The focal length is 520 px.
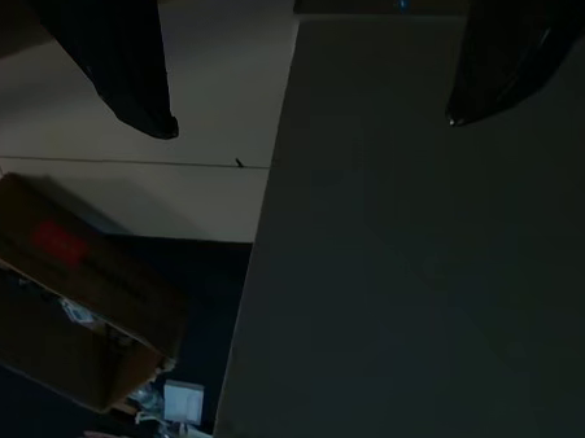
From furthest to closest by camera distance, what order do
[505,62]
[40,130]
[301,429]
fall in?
[40,130]
[301,429]
[505,62]

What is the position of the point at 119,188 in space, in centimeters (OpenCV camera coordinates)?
(-32.1, -5.7, 94.1)

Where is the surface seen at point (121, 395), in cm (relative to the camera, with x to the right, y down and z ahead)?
(-34.7, 35.8, 103.7)

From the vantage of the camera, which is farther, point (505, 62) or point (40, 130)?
point (40, 130)

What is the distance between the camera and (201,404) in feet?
4.266

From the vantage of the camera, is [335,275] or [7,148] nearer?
[335,275]

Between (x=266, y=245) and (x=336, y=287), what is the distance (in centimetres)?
5.8

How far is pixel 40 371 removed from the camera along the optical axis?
979 mm

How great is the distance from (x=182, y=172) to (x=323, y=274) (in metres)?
0.605

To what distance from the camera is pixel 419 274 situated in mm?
349

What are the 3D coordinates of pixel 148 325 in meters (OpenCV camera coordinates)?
(-0.274, 0.203, 0.975)

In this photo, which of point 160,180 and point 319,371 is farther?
point 160,180

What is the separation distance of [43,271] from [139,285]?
19.1 cm

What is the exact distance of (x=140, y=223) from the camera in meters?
0.998

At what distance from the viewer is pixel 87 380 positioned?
1038mm

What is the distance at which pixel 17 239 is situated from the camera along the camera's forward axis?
0.872 metres

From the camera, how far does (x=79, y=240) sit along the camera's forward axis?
3.187 feet

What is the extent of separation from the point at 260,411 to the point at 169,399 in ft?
3.614

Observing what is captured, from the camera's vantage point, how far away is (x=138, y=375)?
1.034 metres

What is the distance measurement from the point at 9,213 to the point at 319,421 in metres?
0.801

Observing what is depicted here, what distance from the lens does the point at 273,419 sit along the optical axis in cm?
27.9

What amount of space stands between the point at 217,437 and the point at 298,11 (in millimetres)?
543

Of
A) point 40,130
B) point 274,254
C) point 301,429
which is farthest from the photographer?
point 40,130
